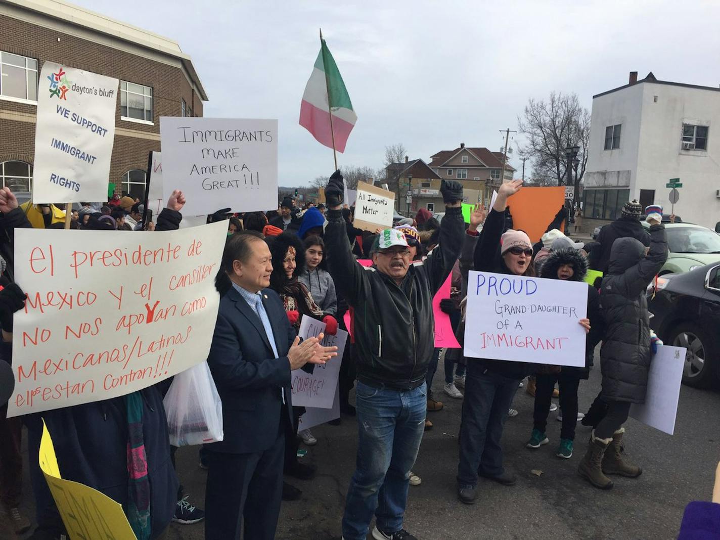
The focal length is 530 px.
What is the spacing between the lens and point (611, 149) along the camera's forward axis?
105 ft

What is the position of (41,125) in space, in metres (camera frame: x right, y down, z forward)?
(-1.74, -0.79, 2.89)

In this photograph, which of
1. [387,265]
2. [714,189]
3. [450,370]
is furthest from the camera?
[714,189]

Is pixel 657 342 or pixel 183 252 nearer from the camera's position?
pixel 183 252

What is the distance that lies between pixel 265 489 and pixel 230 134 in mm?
2497

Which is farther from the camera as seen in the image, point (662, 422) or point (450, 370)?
point (450, 370)

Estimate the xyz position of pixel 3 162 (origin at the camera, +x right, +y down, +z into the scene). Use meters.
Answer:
(-14.98, -4.54, 22.22)

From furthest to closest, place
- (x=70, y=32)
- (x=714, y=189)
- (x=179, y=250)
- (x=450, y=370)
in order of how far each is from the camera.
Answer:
(x=714, y=189) → (x=70, y=32) → (x=450, y=370) → (x=179, y=250)

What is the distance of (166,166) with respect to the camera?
3719mm

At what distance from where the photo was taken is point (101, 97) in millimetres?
3100

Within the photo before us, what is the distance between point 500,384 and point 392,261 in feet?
4.72

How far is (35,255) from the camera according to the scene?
1695 millimetres

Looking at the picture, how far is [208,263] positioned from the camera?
2223 mm

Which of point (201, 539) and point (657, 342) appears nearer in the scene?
point (201, 539)

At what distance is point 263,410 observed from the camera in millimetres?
2564

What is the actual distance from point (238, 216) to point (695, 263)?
26.0 ft

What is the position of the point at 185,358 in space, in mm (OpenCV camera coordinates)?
(-708, 361, 2148)

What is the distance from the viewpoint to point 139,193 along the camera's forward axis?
95.5 ft

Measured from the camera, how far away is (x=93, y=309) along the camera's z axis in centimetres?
185

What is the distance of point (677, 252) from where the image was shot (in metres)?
10.0

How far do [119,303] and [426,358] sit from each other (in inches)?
66.2

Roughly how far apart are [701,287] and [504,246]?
3.71 metres

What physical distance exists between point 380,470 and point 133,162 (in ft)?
93.1
